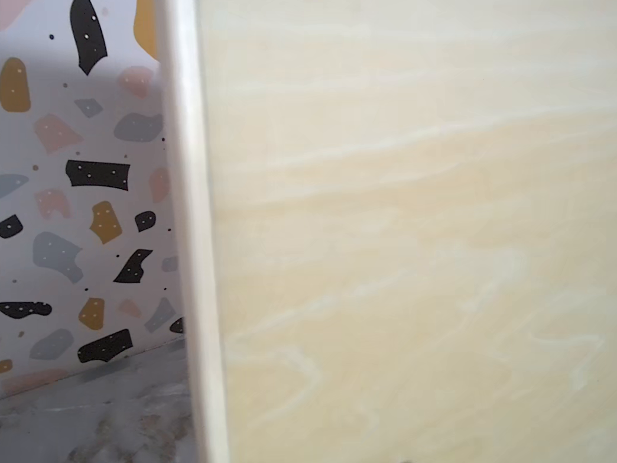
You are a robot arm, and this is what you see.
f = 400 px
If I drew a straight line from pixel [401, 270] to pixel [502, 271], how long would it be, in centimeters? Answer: Roughly 3.0 centimeters.
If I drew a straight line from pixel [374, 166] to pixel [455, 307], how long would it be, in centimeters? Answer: Roughly 3.6 centimeters.
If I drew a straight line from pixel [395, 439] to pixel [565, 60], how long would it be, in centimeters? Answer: Roughly 7.9 centimeters.
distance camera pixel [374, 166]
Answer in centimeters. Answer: Roughly 6.5 centimeters.
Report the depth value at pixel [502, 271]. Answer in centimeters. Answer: Roughly 8.7 centimeters.
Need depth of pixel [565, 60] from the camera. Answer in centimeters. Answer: Roughly 8.2 centimeters.
